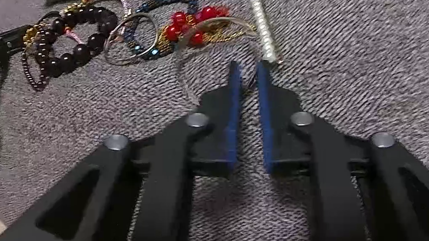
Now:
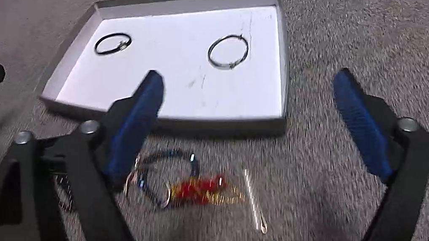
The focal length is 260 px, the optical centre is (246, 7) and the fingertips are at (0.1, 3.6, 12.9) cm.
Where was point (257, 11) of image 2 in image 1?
out of view
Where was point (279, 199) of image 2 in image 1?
[298, 23]
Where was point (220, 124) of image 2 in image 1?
out of view
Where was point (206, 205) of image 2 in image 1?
[202, 46]
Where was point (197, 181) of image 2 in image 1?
[193, 16]
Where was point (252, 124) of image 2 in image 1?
out of view
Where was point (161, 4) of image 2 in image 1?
out of view
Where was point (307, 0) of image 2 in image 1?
out of view
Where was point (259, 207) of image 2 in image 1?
[272, 34]
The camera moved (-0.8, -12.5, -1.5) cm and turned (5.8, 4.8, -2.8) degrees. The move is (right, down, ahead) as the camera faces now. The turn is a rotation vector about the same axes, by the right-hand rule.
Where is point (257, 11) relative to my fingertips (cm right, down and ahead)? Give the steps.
In image 1: out of view, so can't triangulate
Depth ≈ 34.7 cm
Right of the camera = (x − centre x) × depth / focal length = (257 − 246) × 34.7 / 260 = 1.5 cm
Down from the camera = (y − centre y) × depth / focal length = (11 − 7) × 34.7 / 260 = 0.5 cm
Offset = (right, down, depth) − fingertips = (1.5, 0.5, 34.7) − (0.1, 3.6, 12.9) = (1.4, -3.1, 21.8) cm
Between the fingers? no
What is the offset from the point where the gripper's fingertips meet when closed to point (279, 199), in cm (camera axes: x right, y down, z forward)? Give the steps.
In image 1: (298, 23)
Lens distortion: too large to triangulate
Depth ≈ 16.1 cm
Right of the camera ≈ 2.6 cm
Down from the camera ≈ 15.1 cm
Offset = (right, down, depth) − fingertips = (2.6, 15.1, 16.1) − (0.1, 3.6, 12.9) = (2.5, 11.5, 3.2) cm
Between the fingers? no
